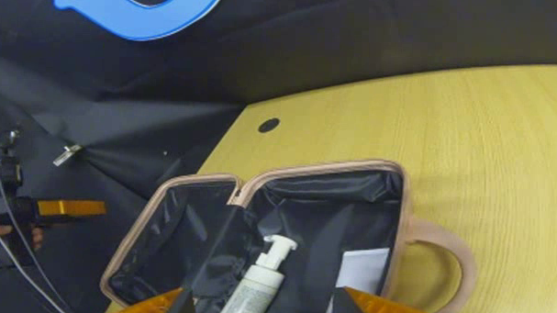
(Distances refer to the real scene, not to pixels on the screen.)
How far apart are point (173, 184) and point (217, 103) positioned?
0.860 ft

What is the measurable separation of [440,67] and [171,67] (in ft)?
1.816

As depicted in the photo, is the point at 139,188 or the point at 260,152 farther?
the point at 139,188

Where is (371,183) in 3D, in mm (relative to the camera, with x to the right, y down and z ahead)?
(108, 31, 308)

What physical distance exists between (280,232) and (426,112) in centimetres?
33.6

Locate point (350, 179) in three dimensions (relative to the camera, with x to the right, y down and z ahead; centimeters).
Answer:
(8.5, 2.8, 31.8)

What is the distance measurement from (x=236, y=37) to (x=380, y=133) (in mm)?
328

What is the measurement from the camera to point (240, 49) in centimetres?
51.3

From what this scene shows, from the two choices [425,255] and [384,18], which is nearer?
[425,255]

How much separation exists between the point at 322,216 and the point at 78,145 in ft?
2.128

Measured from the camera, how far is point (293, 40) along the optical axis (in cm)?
47.5

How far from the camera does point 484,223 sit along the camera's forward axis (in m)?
0.248

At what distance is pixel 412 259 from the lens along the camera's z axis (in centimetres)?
26.6

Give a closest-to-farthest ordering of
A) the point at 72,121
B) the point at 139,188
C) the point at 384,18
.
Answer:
the point at 384,18
the point at 72,121
the point at 139,188

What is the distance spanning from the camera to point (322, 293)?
0.894 feet

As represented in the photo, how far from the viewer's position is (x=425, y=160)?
36.1 centimetres

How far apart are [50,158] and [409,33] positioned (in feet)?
2.937

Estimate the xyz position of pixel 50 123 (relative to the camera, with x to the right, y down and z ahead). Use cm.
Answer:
(-57.1, -13.4, 51.8)

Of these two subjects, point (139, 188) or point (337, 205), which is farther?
point (139, 188)

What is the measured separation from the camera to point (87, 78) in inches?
19.17

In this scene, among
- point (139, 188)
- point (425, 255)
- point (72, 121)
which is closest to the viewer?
point (425, 255)

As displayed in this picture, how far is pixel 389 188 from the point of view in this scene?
0.300 meters

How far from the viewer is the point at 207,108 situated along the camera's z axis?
0.651 metres
